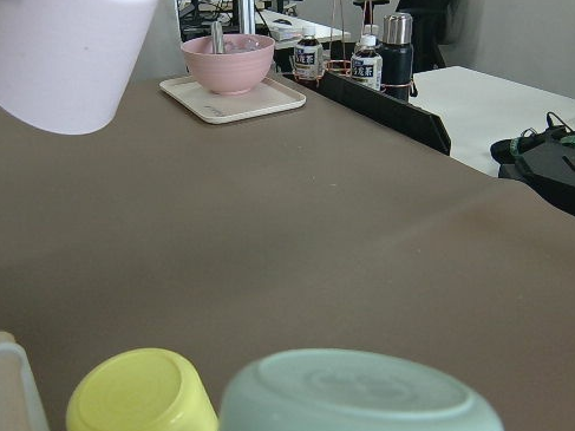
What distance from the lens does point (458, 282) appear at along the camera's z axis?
0.558m

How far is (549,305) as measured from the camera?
52.5 cm

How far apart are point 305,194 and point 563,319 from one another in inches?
13.79

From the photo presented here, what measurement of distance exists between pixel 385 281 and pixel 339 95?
60.1 centimetres

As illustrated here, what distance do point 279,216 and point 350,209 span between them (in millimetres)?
91

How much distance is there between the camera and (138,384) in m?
0.236

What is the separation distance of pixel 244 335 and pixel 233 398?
11.42 inches

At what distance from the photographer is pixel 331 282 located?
56.3cm

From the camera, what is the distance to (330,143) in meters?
0.896

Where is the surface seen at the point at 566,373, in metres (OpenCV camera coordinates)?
(0.226, 0.129, 0.450)

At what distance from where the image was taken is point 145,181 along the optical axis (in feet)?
2.578

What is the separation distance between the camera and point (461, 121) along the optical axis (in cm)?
121.8

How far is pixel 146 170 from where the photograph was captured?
2.688 ft

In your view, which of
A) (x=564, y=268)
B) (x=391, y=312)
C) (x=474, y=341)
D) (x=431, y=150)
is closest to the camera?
(x=474, y=341)

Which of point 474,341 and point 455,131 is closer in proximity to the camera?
point 474,341

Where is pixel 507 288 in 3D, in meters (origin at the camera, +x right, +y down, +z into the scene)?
(0.219, 0.073, 0.549)

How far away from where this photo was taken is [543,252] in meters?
0.603

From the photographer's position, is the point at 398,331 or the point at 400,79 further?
the point at 400,79

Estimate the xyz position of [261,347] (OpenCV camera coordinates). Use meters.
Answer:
(-0.023, 0.117, 0.485)

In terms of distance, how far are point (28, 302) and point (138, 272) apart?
111 millimetres

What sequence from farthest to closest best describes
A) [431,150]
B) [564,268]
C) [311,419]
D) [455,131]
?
[455,131] → [431,150] → [564,268] → [311,419]

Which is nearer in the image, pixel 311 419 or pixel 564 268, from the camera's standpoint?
pixel 311 419

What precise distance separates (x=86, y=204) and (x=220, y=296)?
287 millimetres
